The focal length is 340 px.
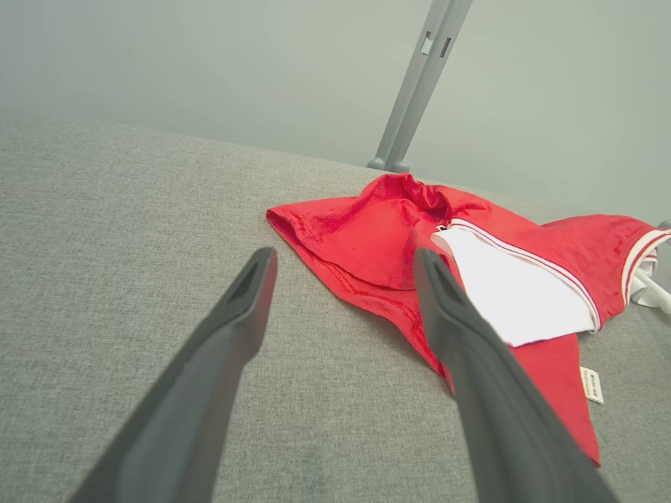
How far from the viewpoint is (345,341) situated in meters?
0.21

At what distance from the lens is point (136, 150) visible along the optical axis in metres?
0.30

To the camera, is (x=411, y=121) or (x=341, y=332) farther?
(x=411, y=121)

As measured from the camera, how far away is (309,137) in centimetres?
68.5

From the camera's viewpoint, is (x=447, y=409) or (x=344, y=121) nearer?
(x=447, y=409)

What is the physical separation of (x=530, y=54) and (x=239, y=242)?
67.9 cm

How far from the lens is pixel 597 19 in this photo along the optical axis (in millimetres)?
585

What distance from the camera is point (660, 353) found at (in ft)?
0.96

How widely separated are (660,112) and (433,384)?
0.93 m

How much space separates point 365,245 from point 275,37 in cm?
47.1

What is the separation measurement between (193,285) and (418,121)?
2.014 ft

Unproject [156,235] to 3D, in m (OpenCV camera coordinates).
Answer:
(-0.123, -0.011, 0.232)

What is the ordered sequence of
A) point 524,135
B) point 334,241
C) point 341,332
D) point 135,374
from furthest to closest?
point 524,135
point 334,241
point 341,332
point 135,374

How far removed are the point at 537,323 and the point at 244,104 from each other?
22.99 inches

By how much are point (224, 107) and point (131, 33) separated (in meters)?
0.18

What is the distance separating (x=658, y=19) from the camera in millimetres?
592

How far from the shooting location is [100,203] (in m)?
0.24

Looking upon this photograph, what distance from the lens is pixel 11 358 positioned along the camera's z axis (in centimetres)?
15.5

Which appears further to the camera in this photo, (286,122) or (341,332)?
(286,122)

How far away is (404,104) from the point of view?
66.3 cm

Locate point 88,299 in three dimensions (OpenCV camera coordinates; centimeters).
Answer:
(-13.7, 2.7, 18.6)

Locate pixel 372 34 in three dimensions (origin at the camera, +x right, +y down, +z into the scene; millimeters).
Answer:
(64, -375, 572)

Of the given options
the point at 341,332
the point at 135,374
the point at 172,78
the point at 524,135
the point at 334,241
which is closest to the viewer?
the point at 135,374
